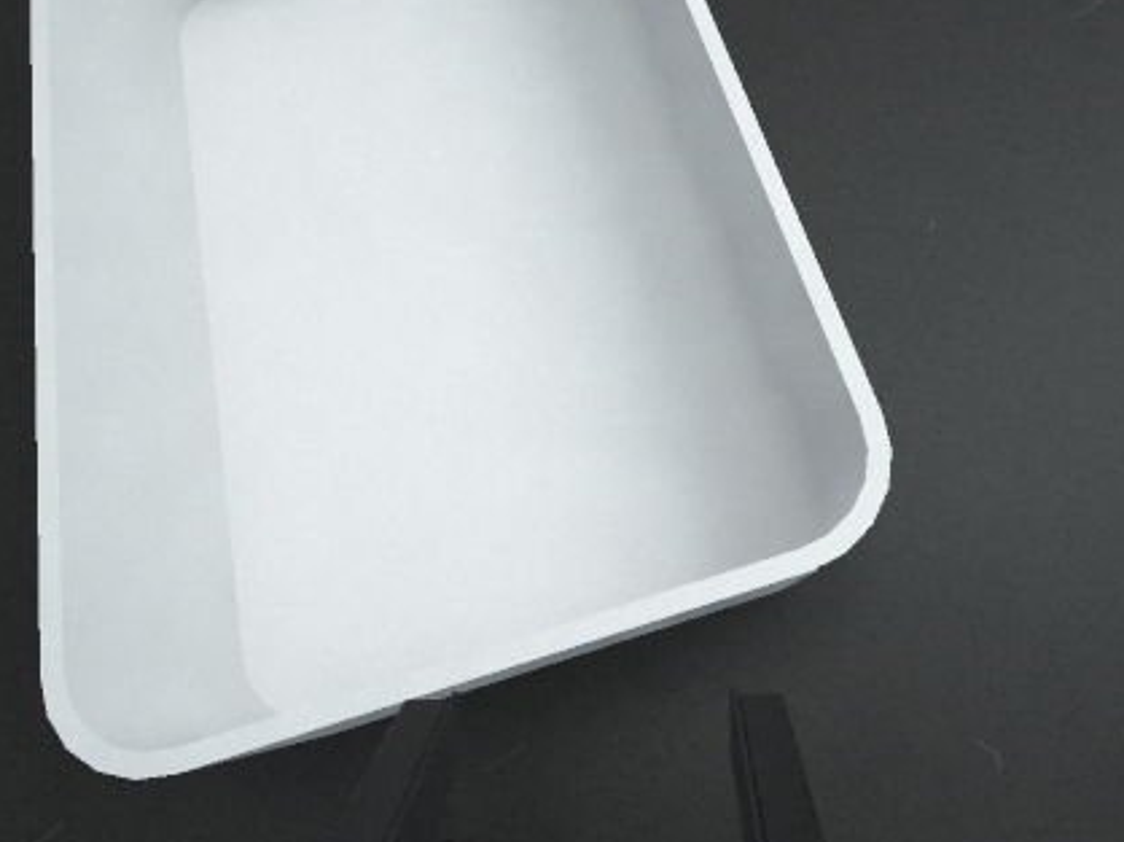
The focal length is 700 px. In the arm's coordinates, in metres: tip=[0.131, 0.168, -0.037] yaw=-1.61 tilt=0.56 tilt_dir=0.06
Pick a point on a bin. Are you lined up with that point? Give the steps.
Bin: at (402, 310)
Where the gripper would land: (632, 692)
Offset right in the picture ≈ -0.063 m
Offset up in the picture ≈ 0.098 m
Picture right, in the arm's axes = (cos(yaw), sin(yaw)) = (cos(-1.61), sin(-1.61)) = (-0.039, -0.999)
Picture up, in the arm's axes = (-sin(yaw), cos(yaw)) = (0.999, -0.039)
Move = offset right × picture right + offset up × picture up = -0.063 × (-0.039, -0.999) + 0.098 × (0.999, -0.039) = (0.100, 0.059) m
Target = tip + move = (0.131, 0.168) + (0.100, 0.059) = (0.231, 0.227) m
Length of the move = √(0.100² + 0.059²) = 0.116 m
Lined up (within 0.02 m)? 0.116 ≥ 0.02, so no
